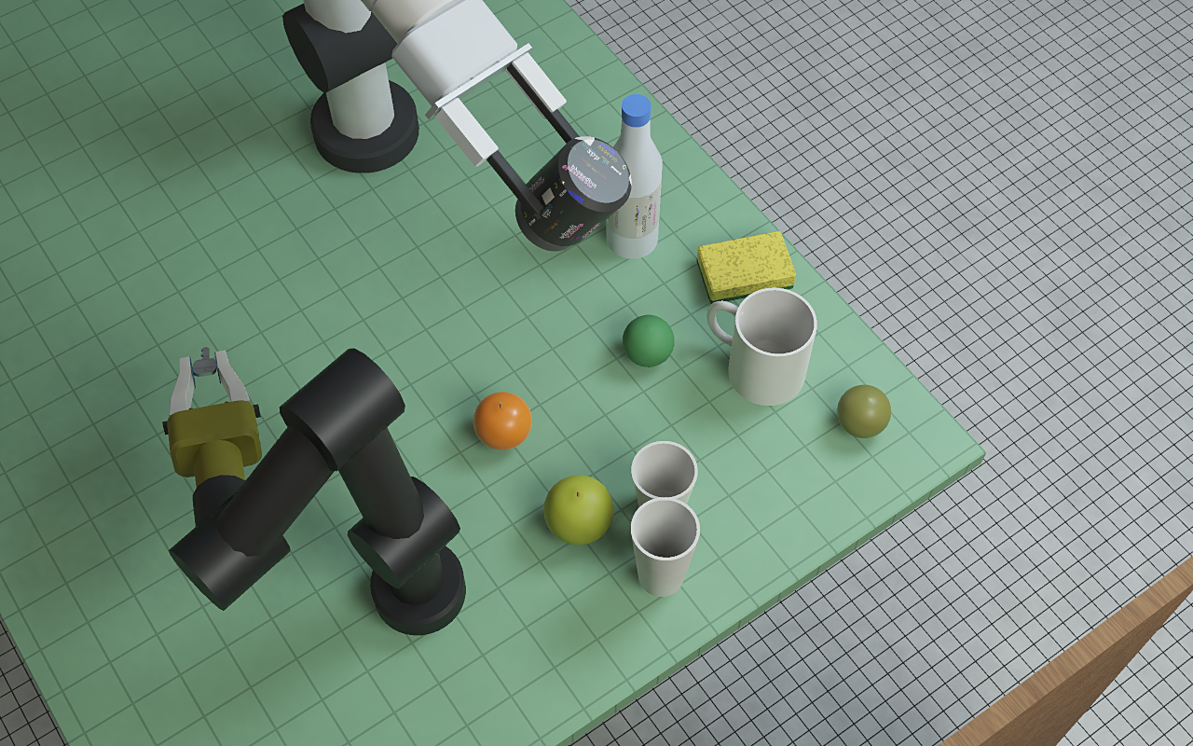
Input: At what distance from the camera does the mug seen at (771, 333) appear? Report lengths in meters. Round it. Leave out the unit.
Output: 1.7
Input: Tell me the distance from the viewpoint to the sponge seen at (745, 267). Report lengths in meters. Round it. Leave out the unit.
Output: 1.7
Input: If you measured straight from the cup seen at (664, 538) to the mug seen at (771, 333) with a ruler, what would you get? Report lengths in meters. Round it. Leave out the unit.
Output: 0.3
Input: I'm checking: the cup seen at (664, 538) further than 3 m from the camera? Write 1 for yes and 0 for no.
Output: 0
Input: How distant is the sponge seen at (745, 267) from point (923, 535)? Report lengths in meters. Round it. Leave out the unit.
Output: 0.8
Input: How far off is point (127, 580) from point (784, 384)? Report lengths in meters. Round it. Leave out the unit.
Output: 0.7
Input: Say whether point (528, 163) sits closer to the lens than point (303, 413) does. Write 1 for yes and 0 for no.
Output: 0
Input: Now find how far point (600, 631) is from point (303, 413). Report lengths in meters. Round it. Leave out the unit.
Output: 0.4
